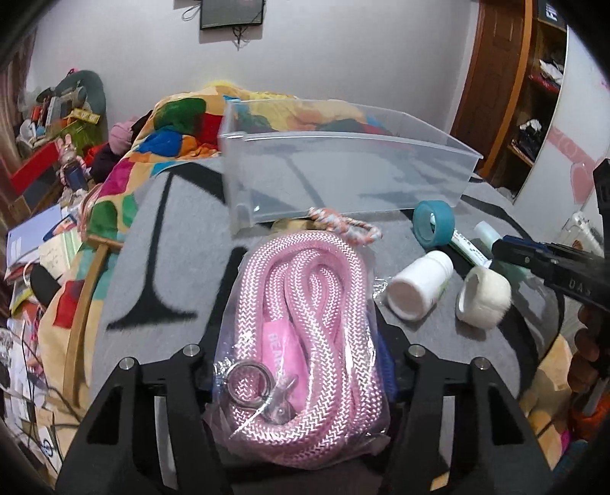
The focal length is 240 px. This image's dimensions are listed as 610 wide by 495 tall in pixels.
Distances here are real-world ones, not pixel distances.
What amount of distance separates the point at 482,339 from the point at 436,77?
2.392m

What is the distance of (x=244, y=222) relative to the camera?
0.571 ft

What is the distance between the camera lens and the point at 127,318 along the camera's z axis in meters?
0.109

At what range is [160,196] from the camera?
202mm

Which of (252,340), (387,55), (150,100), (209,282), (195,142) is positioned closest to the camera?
(252,340)

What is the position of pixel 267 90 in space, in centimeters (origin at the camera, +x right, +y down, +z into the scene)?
(-26.8, -109.9, 136.5)

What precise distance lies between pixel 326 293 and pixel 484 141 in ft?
7.628

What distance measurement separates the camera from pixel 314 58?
1259 mm

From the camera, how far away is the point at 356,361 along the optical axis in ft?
0.259

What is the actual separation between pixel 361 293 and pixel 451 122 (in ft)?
8.605

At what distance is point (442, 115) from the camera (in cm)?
182.4

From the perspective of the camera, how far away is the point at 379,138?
151mm

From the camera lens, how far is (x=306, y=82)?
139.1cm

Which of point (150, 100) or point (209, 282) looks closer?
point (209, 282)

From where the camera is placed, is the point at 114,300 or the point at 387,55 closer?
the point at 114,300

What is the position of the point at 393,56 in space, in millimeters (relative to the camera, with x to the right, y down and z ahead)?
(708, -1520, 1314)

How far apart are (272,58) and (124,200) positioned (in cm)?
145.5

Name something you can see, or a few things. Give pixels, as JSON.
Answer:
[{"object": "clear plastic bin", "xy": [343, 178]}, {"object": "bagged pink rope", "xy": [305, 342]}]
